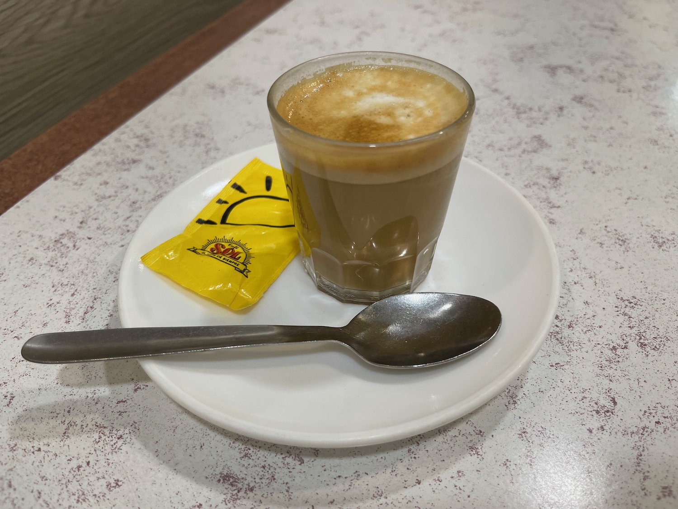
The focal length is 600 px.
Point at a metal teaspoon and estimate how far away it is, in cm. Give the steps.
Pixel: (363, 333)
Edges: (21, 350), (499, 323)
Size in the image = √((499 − 21)² + (350 − 323)²) = 479 px
Actual size ≈ 13.7 cm
Distance = focal length × actual size / size in the image = 600 × 13.7 / 479 = 17.2 cm
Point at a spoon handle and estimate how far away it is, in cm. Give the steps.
Pixel: (162, 341)
Edges: (21, 349), (338, 330)
Size in the image = √((338 − 21)² + (349 − 330)²) = 318 px
Actual size ≈ 8.7 cm
Distance = focal length × actual size / size in the image = 600 × 8.7 / 318 = 16.4 cm
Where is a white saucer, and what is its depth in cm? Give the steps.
Pixel: (329, 371)
Edges: (142, 361), (556, 300)
Size in the image = √((556 − 142)² + (361 − 300)²) = 418 px
Actual size ≈ 12.2 cm
Distance = focal length × actual size / size in the image = 600 × 12.2 / 418 = 17.5 cm
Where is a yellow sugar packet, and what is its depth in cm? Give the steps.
Pixel: (233, 240)
Edges: (185, 286), (286, 190)
Size in the image = √((286 − 185)² + (286 − 190)²) = 139 px
Actual size ≈ 4.9 cm
Distance = focal length × actual size / size in the image = 600 × 4.9 / 139 = 21.2 cm
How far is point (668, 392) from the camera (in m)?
0.173
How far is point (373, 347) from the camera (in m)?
0.172
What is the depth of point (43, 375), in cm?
18.6
